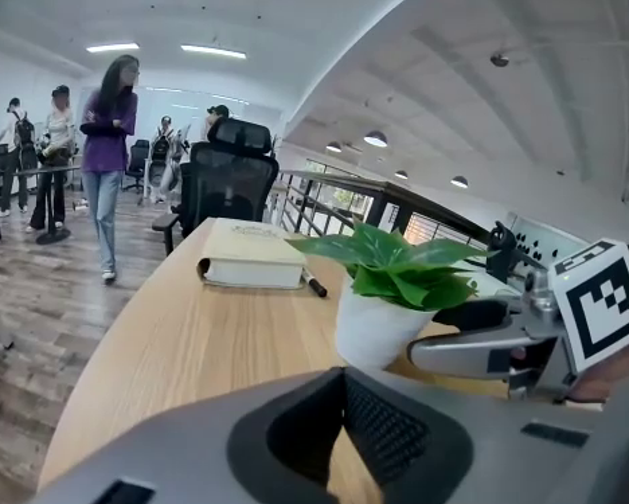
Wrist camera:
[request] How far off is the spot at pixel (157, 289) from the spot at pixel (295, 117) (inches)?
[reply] 186.2 inches
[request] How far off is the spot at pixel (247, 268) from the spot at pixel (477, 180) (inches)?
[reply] 276.8 inches
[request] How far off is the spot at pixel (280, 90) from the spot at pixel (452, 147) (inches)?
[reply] 189.4 inches
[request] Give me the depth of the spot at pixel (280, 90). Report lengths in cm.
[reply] 407.3 centimeters
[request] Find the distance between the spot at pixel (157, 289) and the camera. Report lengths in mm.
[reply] 236 millimeters
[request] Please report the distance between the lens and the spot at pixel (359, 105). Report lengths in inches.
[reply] 186.1 inches
